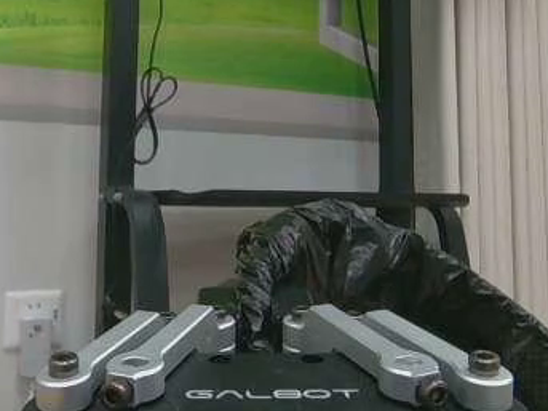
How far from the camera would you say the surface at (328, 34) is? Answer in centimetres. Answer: 119.8 cm
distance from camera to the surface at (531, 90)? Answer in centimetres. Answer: 126.3 cm
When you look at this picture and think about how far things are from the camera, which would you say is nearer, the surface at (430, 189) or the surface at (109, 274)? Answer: the surface at (109, 274)
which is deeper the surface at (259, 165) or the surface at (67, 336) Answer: the surface at (259, 165)
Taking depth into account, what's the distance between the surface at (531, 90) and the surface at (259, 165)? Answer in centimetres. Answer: 56.9 cm
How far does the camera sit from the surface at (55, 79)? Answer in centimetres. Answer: 94.0 cm
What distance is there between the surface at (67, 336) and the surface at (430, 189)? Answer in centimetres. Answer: 69.2 cm
